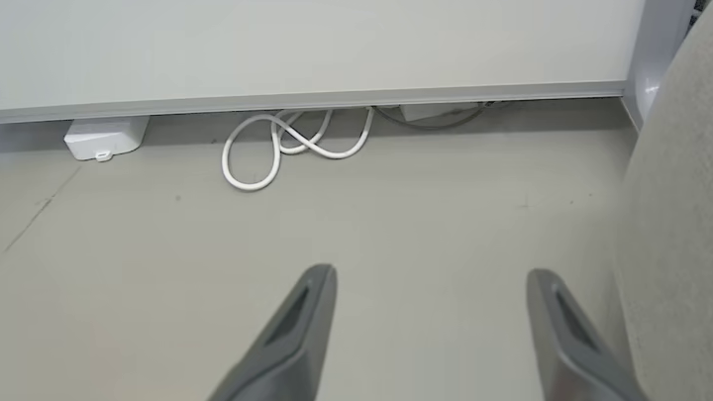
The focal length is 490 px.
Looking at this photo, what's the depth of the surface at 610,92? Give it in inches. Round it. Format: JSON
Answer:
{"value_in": 22}
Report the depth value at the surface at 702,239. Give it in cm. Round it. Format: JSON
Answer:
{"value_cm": 18}
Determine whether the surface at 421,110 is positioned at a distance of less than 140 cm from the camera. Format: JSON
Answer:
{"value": true}
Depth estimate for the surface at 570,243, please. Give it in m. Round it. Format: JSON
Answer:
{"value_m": 0.48}
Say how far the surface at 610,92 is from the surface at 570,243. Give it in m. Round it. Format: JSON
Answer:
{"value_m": 0.20}
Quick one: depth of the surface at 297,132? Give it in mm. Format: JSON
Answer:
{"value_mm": 696}
